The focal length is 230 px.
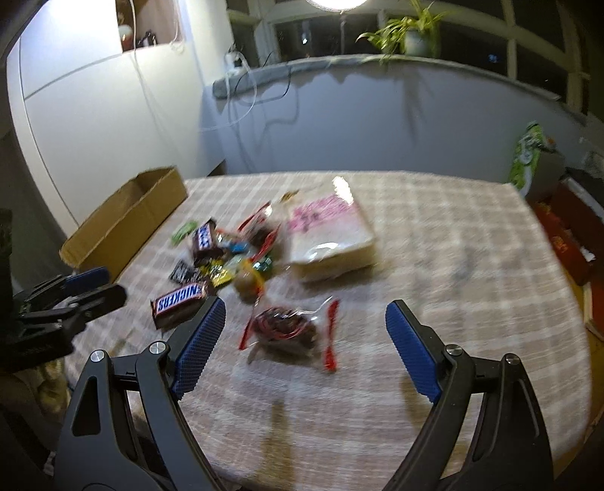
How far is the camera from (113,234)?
250 millimetres

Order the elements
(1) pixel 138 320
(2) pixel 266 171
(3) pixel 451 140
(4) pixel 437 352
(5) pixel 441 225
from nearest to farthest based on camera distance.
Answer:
1. (4) pixel 437 352
2. (1) pixel 138 320
3. (5) pixel 441 225
4. (3) pixel 451 140
5. (2) pixel 266 171

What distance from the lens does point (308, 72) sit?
58.8 cm

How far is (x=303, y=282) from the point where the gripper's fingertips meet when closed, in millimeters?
93

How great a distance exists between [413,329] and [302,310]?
0.127m

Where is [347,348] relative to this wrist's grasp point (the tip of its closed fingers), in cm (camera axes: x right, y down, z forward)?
(3.3, 4.9, 3.6)

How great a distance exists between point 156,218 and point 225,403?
313 mm

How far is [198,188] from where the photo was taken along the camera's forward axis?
415mm

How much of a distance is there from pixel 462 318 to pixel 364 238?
11.6 centimetres

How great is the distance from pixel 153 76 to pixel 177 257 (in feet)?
1.947

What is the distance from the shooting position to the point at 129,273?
26.6 cm

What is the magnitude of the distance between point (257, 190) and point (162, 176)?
217mm

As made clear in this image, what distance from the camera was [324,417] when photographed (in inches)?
4.97

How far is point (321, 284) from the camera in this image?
0.217 m

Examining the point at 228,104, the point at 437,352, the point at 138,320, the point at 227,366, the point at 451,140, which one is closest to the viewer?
the point at 437,352

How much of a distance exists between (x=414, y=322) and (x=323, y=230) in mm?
143

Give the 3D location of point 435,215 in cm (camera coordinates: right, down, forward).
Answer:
(16.6, -2.9, 25.9)

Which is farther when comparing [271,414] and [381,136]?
[381,136]

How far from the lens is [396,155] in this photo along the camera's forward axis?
70.8 centimetres

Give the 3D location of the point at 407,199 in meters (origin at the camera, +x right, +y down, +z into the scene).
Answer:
(0.141, -0.054, 0.291)

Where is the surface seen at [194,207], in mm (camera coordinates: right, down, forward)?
(-185, -52, 363)

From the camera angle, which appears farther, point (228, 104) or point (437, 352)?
point (228, 104)

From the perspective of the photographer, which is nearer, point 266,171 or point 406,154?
point 406,154

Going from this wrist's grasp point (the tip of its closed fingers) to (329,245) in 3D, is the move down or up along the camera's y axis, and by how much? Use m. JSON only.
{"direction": "up", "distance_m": 0.031}

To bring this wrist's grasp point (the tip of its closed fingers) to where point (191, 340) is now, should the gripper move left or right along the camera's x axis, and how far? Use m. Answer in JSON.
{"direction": "left", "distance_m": 0.044}

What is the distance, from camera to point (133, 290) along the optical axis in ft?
0.787

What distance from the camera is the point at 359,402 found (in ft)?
0.428
